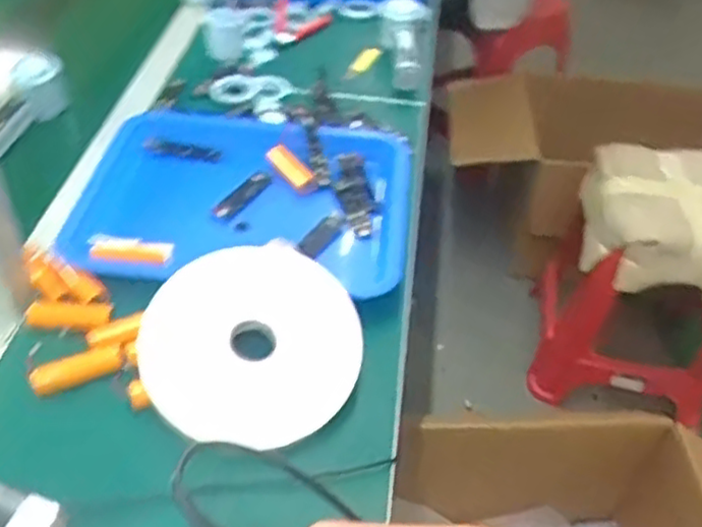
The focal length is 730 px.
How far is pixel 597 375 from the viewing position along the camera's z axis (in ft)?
4.854

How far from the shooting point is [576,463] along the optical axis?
1.160 meters

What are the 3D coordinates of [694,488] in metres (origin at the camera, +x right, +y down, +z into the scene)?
(0.548, 0.360, 1.158)

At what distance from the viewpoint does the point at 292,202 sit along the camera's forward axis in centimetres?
82.2

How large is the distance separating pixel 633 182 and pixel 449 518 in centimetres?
66.5

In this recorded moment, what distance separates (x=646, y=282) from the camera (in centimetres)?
129.8

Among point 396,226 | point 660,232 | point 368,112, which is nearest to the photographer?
point 396,226

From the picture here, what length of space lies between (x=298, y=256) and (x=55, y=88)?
0.447 meters

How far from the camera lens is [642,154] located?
133.6 centimetres

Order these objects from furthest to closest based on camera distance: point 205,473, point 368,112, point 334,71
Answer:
point 334,71 → point 368,112 → point 205,473

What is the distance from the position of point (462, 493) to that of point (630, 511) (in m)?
0.281

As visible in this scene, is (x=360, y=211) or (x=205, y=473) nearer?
(x=205, y=473)

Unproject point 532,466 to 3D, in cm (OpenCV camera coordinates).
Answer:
(29.3, 32.8, 117.1)

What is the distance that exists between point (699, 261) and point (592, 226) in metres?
0.221

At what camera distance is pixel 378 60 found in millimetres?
1024

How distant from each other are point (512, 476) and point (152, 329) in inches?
31.00

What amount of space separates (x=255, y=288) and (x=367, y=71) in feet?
1.642

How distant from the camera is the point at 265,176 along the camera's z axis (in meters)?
0.821

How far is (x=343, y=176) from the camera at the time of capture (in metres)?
0.815

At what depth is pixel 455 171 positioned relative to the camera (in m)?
1.841

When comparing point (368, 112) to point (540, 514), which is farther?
point (540, 514)

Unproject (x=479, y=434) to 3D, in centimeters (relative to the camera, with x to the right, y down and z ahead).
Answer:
(19.7, 26.3, 111.3)

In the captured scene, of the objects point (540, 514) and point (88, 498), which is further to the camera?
point (540, 514)
